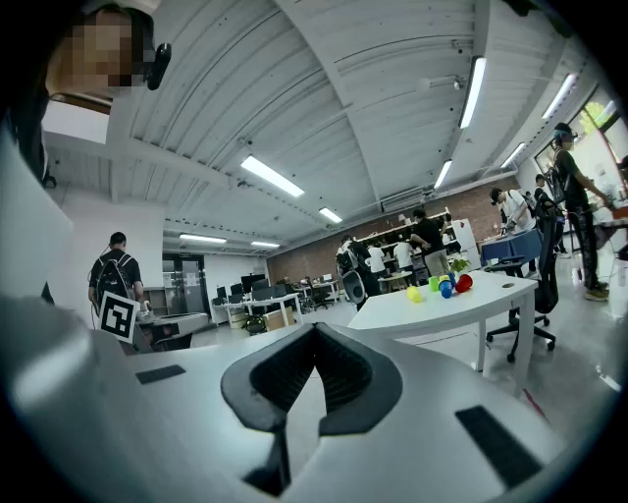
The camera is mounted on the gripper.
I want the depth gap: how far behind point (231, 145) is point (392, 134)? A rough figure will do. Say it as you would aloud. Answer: One foot
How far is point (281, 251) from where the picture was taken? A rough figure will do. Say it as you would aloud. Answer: Eighteen feet
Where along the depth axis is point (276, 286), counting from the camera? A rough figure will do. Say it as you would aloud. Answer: Ten feet
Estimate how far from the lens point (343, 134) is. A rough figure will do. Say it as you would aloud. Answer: Six feet
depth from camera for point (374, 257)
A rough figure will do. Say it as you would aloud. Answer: Thirteen feet
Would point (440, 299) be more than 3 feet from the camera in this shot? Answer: No
